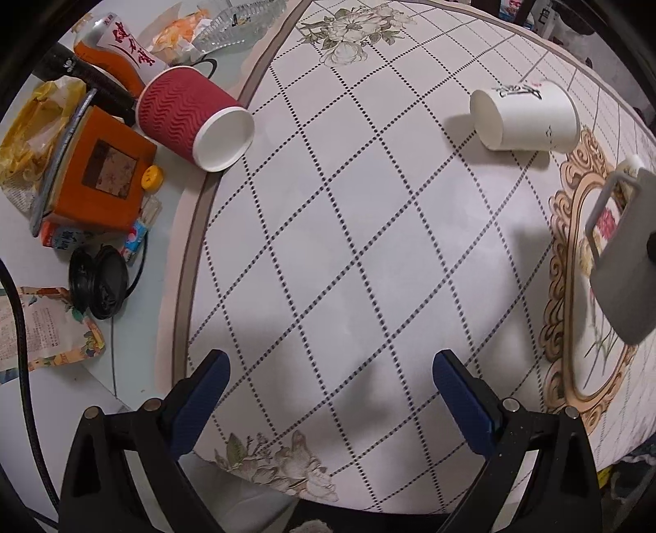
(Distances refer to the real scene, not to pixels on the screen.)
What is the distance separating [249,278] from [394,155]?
15.0cm

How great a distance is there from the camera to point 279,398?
181mm

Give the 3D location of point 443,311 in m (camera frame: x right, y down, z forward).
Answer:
(0.081, 0.024, 0.166)

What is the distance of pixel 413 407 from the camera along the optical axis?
164 mm

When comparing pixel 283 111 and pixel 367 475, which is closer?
pixel 367 475

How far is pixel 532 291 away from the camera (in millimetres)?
154

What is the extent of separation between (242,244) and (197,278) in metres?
0.053

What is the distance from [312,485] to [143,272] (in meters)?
0.274

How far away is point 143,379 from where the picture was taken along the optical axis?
0.698 ft

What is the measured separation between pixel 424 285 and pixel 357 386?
87mm

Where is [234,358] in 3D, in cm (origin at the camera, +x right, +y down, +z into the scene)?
(-7.8, 6.6, 18.9)

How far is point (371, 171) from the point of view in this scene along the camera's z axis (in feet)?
0.592

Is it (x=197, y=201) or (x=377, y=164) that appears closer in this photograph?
(x=377, y=164)

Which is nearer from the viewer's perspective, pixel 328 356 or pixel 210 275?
pixel 328 356

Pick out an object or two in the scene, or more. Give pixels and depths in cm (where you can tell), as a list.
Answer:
- red ribbed paper cup (189, 119): 14.2 cm
- orange box (98, 168)
- checked cloth (369, 245): 17.8 cm
- black lid (98, 282)
- glass dish (238, 24)

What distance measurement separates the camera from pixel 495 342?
0.157 m

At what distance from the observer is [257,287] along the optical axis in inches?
7.45

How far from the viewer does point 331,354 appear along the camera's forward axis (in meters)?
0.177
